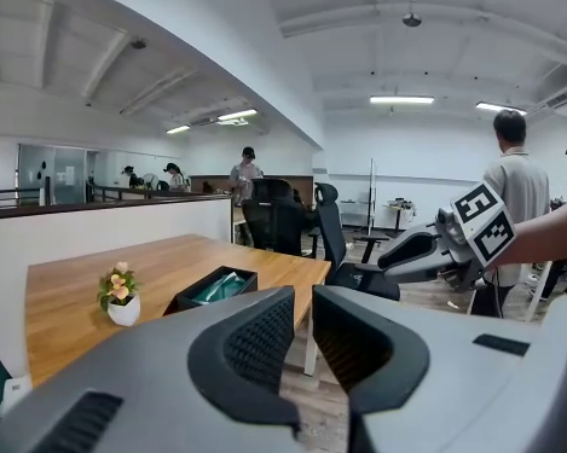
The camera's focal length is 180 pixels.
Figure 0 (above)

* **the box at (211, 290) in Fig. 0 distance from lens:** 1.5 feet
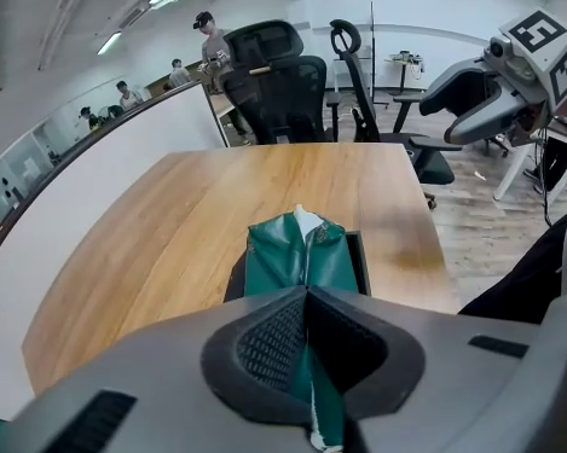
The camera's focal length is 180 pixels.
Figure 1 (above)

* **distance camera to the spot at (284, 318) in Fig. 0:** 0.4 feet
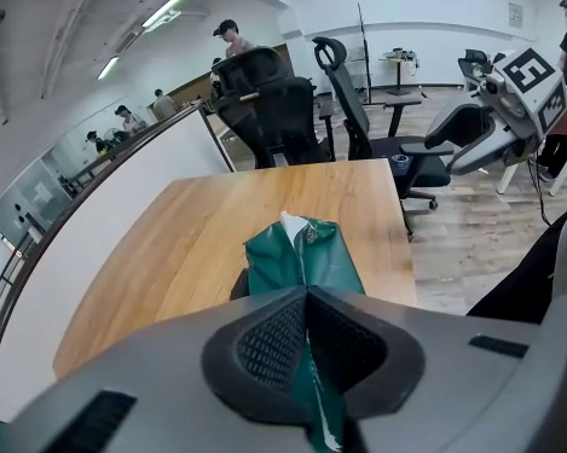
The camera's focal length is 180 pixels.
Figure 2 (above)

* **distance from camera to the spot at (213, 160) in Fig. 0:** 19.3 feet
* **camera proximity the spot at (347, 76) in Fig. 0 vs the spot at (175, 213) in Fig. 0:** the spot at (175, 213) in Fig. 0
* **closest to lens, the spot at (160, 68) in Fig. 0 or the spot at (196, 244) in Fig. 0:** the spot at (196, 244) in Fig. 0
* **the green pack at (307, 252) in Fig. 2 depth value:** 0.4 feet
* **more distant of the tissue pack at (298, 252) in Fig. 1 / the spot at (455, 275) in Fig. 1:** the spot at (455, 275) in Fig. 1
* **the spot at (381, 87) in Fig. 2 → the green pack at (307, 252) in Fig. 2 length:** 14.5 feet
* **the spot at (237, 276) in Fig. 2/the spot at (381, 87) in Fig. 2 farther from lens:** the spot at (381, 87) in Fig. 2
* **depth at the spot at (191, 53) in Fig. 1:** 10.1 feet
